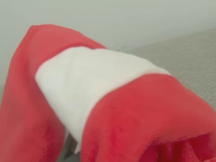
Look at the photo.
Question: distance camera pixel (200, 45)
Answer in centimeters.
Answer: Approximately 41.5 cm.

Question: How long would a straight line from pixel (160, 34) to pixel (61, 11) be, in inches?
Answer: roughly 13.0 in

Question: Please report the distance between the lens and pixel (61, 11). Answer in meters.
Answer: Estimated at 0.631 m.

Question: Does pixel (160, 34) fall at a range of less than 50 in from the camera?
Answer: Yes.

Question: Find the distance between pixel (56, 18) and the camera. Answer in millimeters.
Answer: About 634 mm.

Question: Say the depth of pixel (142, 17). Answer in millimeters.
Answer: Looks like 755 mm.

